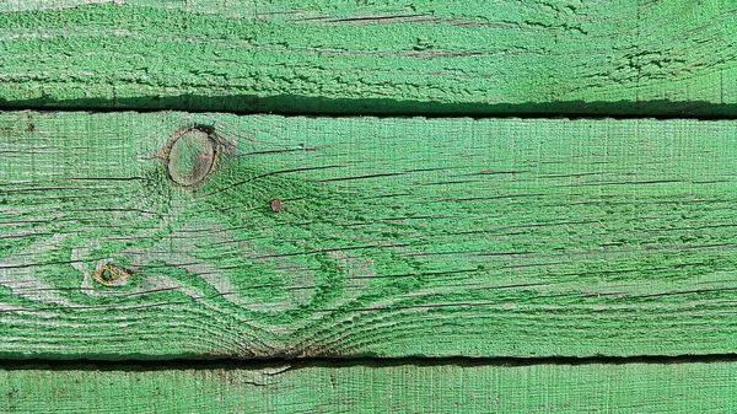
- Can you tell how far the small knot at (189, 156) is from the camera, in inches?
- Approx. 18.6 inches
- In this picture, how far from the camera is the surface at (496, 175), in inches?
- Approx. 19.0 inches
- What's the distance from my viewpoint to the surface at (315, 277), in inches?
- Approx. 19.0 inches
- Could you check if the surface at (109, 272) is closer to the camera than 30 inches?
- Yes
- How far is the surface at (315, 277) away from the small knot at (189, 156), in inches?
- Approx. 3.3 inches
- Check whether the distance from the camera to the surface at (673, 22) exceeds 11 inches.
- Yes
